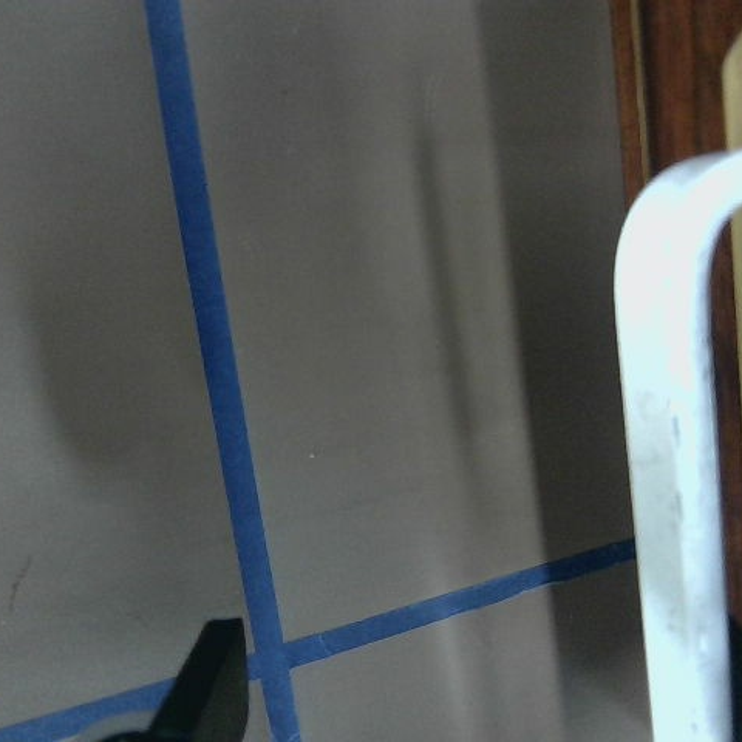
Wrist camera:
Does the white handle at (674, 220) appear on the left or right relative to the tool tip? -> right
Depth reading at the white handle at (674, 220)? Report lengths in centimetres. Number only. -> 12.1
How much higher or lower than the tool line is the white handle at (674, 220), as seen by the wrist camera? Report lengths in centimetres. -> up 8.7
